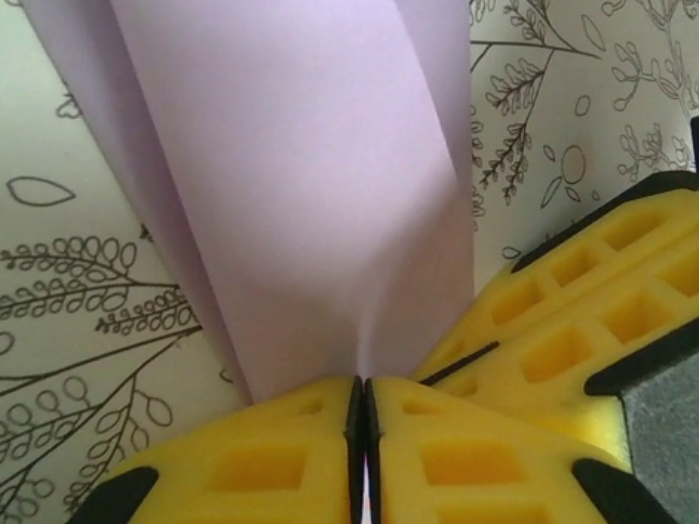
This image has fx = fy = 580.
Operator: So if I just push forward from here, do I pass within 3 cm of the paper at x=276, y=100? Yes or no?
Robot: no
Operator: What advance is still needed to bring the fingertips level with the paper at x=276, y=100 in cm? A rough figure will do.
Robot: 1 cm
